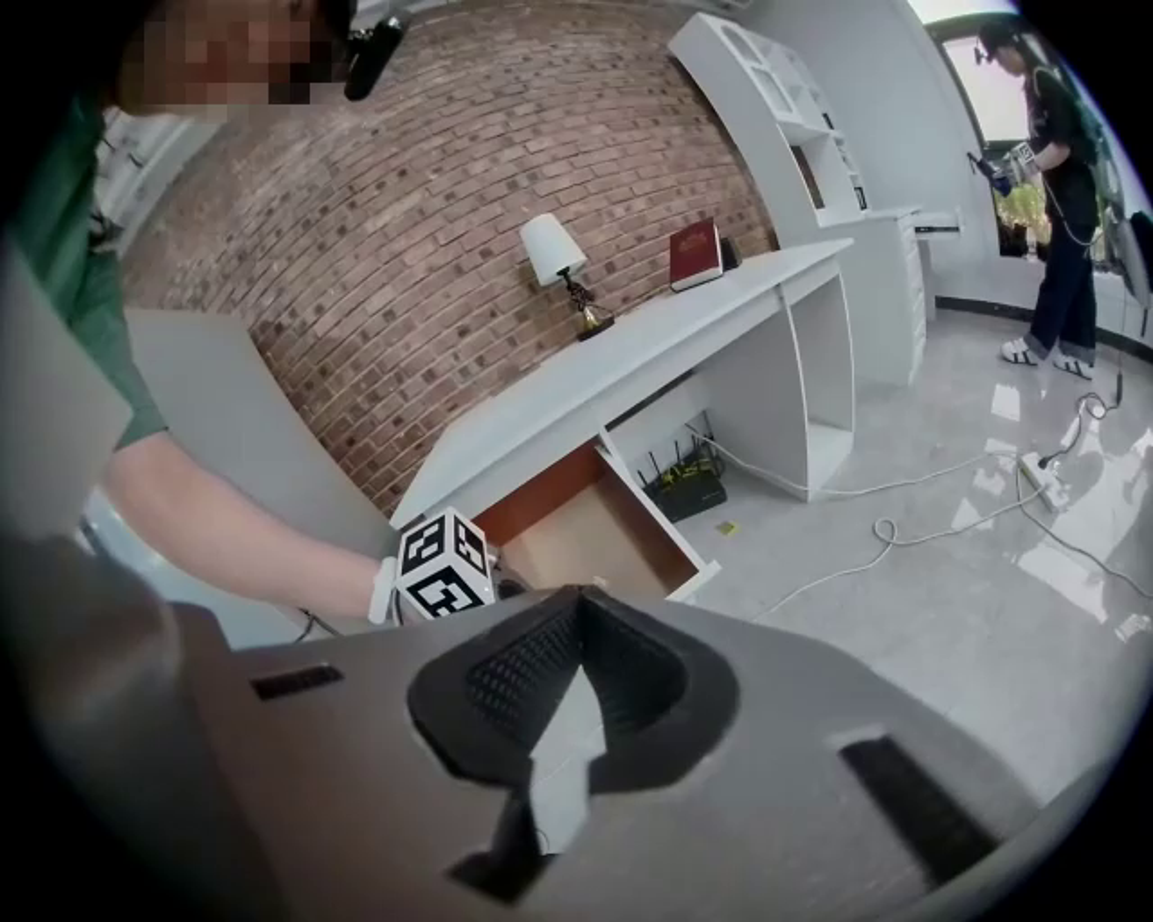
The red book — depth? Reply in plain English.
639 mm from the camera.
